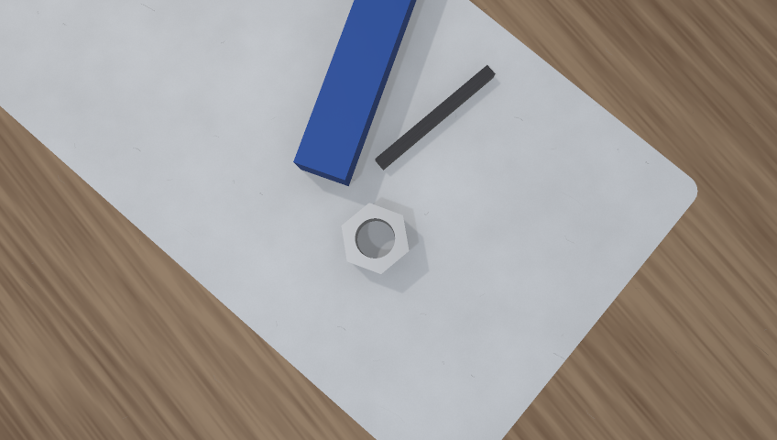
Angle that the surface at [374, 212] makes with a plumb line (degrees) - 90°
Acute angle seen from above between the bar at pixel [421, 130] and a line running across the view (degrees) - 40°
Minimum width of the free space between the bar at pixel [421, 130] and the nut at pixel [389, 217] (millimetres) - 25 millimetres
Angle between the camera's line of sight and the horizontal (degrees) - 85°
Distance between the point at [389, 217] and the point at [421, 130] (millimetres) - 63 millimetres
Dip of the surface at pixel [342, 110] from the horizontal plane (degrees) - 0°
